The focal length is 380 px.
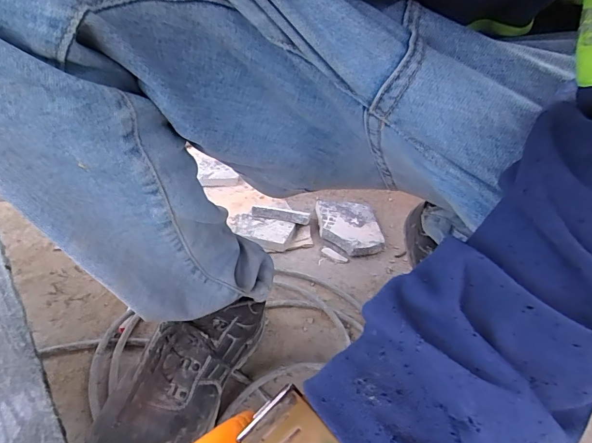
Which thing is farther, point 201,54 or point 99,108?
point 201,54

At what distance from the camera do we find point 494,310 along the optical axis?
121 mm

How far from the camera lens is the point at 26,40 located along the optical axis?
16.3cm

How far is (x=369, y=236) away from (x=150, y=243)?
1.592 feet

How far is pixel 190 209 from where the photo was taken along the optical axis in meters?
0.278

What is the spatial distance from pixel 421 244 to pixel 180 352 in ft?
1.040

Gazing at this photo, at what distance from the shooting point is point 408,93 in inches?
8.13

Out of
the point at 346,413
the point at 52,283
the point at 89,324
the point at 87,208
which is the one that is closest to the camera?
the point at 346,413

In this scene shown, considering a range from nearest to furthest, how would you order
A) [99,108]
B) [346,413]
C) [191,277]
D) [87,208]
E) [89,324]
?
[346,413] → [99,108] → [87,208] → [191,277] → [89,324]

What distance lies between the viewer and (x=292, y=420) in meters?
0.124

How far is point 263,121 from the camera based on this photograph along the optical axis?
28.4 centimetres

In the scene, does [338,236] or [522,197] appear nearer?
[522,197]

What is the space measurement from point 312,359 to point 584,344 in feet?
1.398

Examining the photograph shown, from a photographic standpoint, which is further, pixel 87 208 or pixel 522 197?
pixel 87 208

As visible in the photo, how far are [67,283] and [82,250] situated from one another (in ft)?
1.454

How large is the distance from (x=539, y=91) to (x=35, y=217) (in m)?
0.284

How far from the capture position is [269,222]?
0.748 metres

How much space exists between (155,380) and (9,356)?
14.9cm

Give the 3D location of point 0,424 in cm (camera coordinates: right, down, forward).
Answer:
(-16.3, 11.3, 20.7)

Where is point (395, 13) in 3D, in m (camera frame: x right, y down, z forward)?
(0.060, -0.123, 0.237)

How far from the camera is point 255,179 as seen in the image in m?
0.387

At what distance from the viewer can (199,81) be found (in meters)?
0.232

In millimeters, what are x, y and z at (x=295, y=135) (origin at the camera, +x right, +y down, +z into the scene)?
(0, -67, 307)
